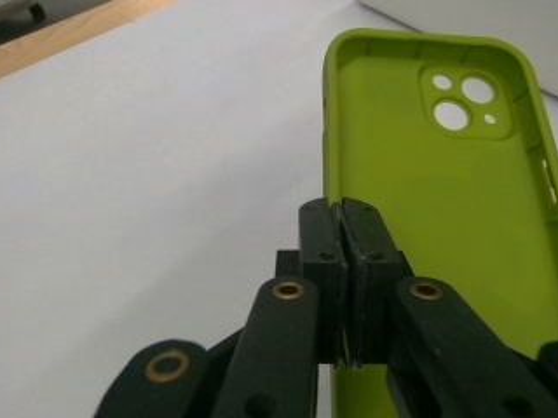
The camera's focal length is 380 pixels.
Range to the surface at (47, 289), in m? 0.212 meters.
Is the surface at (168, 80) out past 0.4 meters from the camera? No.
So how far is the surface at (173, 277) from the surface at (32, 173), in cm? 13.5 centimeters.
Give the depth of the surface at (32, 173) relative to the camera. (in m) 0.262 meters.
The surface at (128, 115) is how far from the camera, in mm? 288 millimeters.
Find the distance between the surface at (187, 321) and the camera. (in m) 0.196 meters.
